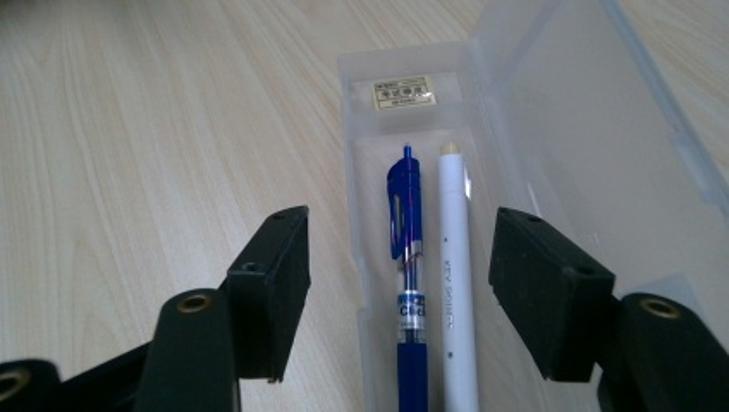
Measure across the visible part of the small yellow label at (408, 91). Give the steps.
Physical size ≈ 3.3 cm
Edge pixels: (373, 95), (429, 90)
Size in pixels = √((429 - 373)² + (95 - 90)²) = 56 px
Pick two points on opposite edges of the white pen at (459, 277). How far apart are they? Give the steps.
Physical size ≈ 1.1 cm
Edge pixels: (443, 278), (470, 277)
Size in pixels = √((470 - 443)² + (278 - 277)²) = 27 px
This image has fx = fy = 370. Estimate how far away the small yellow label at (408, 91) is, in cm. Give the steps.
Distance from the camera = focal length × physical size / size in pixels = 370 × 3.3 / 56 = 21.8 cm
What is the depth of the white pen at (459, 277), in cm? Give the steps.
Distance from the camera = focal length × physical size / size in pixels = 370 × 1.1 / 27 = 15.1 cm
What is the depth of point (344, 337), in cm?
16.0
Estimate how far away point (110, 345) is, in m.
0.163
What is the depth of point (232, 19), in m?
0.252
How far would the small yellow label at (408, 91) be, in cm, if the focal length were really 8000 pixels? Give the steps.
Distance from the camera = focal length × physical size / size in pixels = 8000 × 3.3 / 56 = 471.4 cm
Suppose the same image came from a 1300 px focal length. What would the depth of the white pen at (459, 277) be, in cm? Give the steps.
Distance from the camera = focal length × physical size / size in pixels = 1300 × 1.1 / 27 = 53.0 cm
